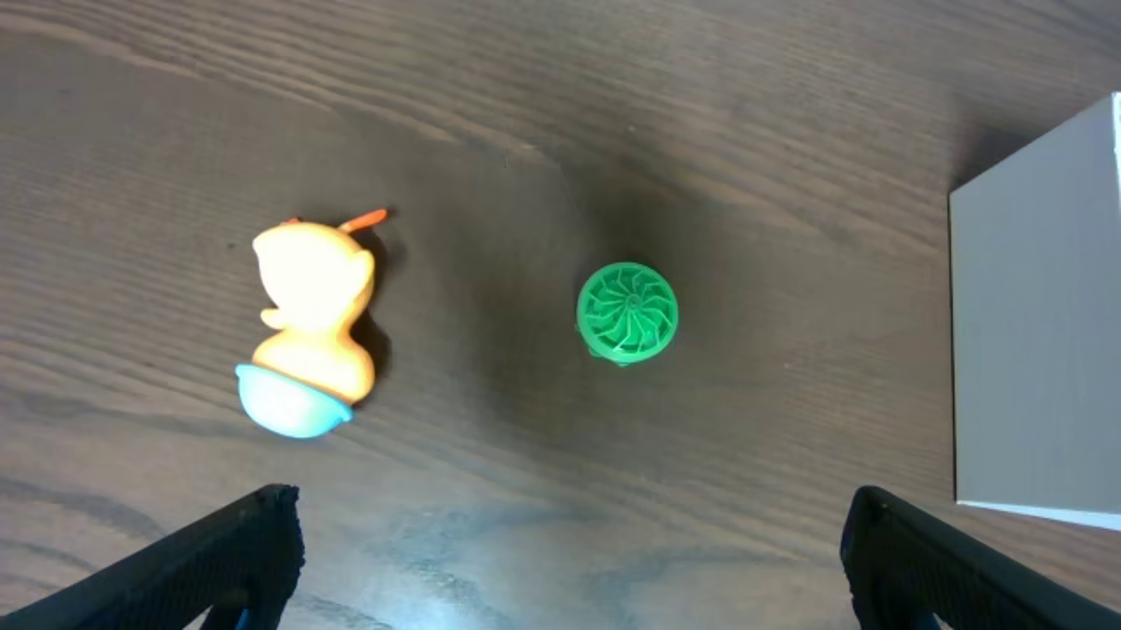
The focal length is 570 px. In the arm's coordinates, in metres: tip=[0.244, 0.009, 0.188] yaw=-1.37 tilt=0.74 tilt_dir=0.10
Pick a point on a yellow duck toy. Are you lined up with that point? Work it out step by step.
Yellow duck toy: at (312, 326)
Spot straight below the gripper: (523, 492)
Offset right in the picture ≈ -0.101 m
Offset up in the picture ≈ 0.074 m
Picture right, in the arm's axes = (cos(yaw), sin(yaw)) = (cos(-1.37), sin(-1.37)) = (0.199, -0.980)
Picture up, in the arm's axes = (-sin(yaw), cos(yaw)) = (0.980, 0.199)
Move = offset right × picture right + offset up × picture up = -0.101 × (0.199, -0.980) + 0.074 × (0.980, 0.199) = (0.052, 0.114) m
New position = tip + move = (0.244, 0.009) + (0.052, 0.114) = (0.296, 0.123) m
Length of the move = √(0.052² + 0.114²) = 0.125 m
Lined up (within 0.02 m)? 0.125 ≥ 0.02, so no
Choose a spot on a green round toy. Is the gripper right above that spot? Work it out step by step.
Green round toy: at (624, 312)
Spot straight below the gripper: (523, 492)
Offset right in the picture ≈ 0.046 m
Offset up in the picture ≈ 0.088 m
Picture right, in the arm's axes = (cos(yaw), sin(yaw)) = (cos(-1.37), sin(-1.37)) = (0.199, -0.980)
Picture up, in the arm's axes = (-sin(yaw), cos(yaw)) = (0.980, 0.199)
Move = offset right × picture right + offset up × picture up = 0.046 × (0.199, -0.980) + 0.088 × (0.980, 0.199) = (0.095, -0.028) m
New position = tip + move = (0.244, 0.009) + (0.095, -0.028) = (0.339, -0.019) m
Length of the move = √(0.095² + (-0.028)²) = 0.099 m
Lined up (within 0.02 m)? 0.099 ≥ 0.02, so no
